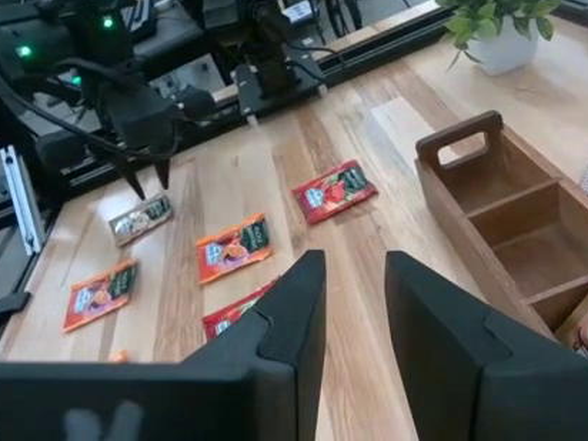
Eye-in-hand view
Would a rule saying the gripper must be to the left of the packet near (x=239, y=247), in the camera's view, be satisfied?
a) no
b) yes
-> a
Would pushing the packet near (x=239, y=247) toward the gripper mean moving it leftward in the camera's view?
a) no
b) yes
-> a
